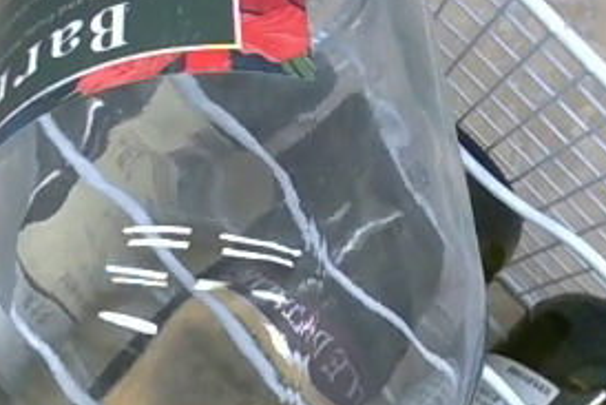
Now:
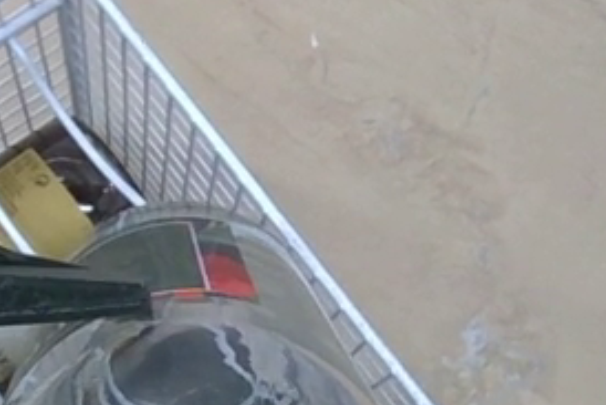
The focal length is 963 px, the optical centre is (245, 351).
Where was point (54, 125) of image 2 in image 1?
out of view
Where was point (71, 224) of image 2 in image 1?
out of view
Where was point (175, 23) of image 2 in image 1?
out of view
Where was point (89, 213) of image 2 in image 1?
out of view
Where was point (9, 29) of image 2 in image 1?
out of view
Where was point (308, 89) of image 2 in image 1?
out of view
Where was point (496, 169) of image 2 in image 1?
out of view
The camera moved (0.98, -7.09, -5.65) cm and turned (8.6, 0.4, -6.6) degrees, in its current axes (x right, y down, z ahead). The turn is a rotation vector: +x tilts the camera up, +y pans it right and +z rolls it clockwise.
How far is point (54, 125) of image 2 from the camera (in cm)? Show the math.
Match in image 1: out of view, so can't triangulate
Estimated depth ≈ 38.9 cm
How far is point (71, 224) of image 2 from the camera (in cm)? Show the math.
Match in image 1: out of view, so can't triangulate
Estimated depth ≈ 36.6 cm
